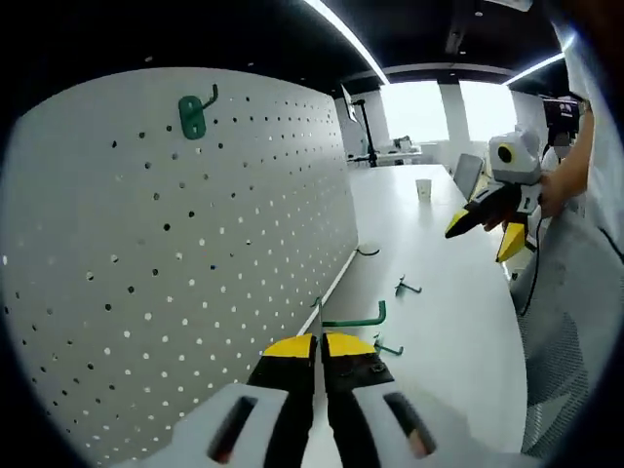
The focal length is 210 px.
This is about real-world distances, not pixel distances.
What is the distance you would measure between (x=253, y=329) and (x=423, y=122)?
5.601 meters

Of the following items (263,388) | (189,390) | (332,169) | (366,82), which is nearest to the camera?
(263,388)

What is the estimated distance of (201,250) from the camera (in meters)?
0.161

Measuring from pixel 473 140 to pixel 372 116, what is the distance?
276.2 centimetres

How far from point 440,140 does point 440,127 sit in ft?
1.199

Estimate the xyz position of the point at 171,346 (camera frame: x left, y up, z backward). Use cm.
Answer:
(12.4, -9.3, -12.7)

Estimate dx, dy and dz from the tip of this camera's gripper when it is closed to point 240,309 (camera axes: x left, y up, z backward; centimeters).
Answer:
(7.7, -2.6, -7.6)

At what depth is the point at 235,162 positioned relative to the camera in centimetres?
18.8

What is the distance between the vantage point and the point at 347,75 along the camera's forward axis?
12.207 feet

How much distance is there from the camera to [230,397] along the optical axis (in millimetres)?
48

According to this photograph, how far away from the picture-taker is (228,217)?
187 millimetres

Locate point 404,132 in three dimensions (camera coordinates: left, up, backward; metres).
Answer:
(-2.217, 2.643, -4.325)

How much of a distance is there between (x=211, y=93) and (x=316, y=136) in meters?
0.209

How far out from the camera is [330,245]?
38.0 centimetres

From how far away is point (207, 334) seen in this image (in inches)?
6.38

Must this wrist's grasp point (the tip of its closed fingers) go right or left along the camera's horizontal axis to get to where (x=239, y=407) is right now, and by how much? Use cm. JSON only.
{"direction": "left", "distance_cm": 2.2}

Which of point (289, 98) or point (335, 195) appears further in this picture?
point (335, 195)

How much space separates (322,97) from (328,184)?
0.594ft

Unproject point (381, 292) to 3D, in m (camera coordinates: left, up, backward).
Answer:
(-0.120, -0.100, -0.353)

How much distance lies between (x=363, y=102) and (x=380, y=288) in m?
2.085

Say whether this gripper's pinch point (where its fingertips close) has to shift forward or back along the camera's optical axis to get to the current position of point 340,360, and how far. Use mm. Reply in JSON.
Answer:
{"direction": "back", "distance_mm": 51}

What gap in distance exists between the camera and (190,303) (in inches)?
5.90

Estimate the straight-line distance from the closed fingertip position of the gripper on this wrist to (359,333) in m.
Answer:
0.197

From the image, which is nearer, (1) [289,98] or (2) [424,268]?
(1) [289,98]

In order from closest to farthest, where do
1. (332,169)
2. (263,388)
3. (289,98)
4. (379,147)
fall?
(263,388)
(289,98)
(332,169)
(379,147)

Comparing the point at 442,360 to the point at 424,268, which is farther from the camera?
the point at 424,268

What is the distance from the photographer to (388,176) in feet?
4.305
